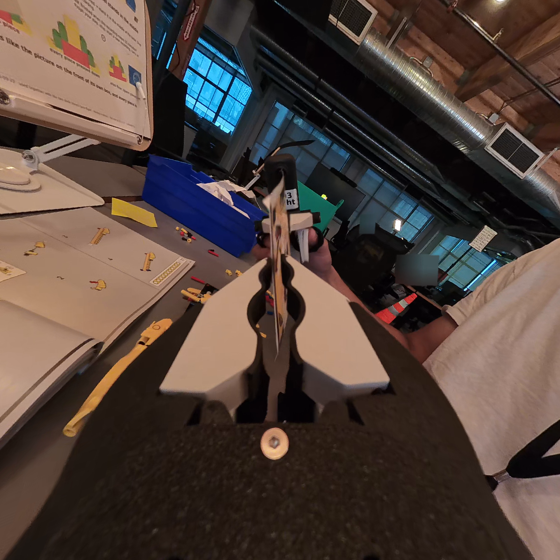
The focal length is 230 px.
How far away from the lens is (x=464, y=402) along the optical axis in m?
0.31

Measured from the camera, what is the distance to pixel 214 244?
578mm

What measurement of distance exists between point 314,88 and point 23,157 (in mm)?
6047

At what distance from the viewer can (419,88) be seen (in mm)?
2910

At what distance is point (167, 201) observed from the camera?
549 mm

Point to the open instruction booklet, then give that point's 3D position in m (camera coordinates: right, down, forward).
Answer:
(75,288), at (-0.212, 0.008, 0.244)

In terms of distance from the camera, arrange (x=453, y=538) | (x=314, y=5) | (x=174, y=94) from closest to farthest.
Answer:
(x=453, y=538) < (x=314, y=5) < (x=174, y=94)

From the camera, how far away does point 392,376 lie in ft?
0.22

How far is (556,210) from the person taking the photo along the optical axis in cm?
329.4

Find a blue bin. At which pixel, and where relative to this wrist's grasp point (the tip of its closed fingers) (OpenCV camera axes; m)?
[194,197], offset (-0.196, -0.175, 0.383)

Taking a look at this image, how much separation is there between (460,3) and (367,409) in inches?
171.88

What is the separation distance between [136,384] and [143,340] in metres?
0.16

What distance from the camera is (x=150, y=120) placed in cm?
43.4

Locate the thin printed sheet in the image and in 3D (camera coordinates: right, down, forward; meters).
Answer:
[280, 297], at (0.000, 0.011, 0.153)

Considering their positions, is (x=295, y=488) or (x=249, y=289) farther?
(x=249, y=289)

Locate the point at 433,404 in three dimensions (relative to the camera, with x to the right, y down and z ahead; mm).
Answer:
(40, 32, 61)

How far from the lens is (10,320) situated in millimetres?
162

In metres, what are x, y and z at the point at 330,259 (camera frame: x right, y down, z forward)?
(0.079, -0.033, 0.367)

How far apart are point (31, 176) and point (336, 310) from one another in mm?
524

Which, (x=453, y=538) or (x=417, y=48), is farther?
(x=417, y=48)

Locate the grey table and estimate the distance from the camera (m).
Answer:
(169, 230), 0.500 m
